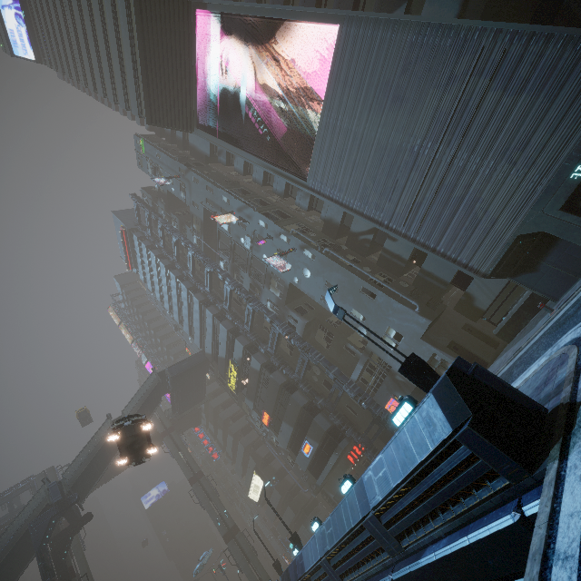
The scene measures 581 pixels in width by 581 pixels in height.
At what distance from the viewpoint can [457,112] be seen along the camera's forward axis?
1291 cm

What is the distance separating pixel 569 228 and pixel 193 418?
5779 centimetres

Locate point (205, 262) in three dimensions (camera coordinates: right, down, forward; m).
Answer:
(-9.93, -3.24, 33.97)

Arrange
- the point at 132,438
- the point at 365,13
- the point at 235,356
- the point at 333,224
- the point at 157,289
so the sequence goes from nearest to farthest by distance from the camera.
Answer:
the point at 365,13 < the point at 132,438 < the point at 333,224 < the point at 235,356 < the point at 157,289

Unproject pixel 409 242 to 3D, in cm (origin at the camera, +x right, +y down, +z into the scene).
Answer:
(666, -266, 1620)

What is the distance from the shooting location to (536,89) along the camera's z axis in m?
11.0

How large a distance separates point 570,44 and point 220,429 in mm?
60020

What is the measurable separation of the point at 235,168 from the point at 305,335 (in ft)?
60.5

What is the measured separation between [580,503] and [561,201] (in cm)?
1216

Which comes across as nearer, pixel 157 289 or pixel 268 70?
pixel 268 70

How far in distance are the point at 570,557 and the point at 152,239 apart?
47.8 meters

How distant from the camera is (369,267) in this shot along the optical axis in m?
22.9

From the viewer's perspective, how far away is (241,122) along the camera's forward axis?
45531 mm

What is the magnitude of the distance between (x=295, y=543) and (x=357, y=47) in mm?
31743

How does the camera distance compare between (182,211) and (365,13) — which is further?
(182,211)

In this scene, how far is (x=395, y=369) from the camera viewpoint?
21891 mm

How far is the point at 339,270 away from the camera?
73.9 ft

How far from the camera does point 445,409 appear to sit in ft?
21.2

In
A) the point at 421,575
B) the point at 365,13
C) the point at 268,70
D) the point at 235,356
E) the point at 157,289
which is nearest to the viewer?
the point at 421,575

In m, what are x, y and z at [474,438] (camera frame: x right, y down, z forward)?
(3.64, 2.92, 5.76)

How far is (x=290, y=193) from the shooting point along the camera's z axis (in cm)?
2628

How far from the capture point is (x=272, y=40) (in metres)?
36.7

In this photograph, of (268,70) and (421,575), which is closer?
(421,575)
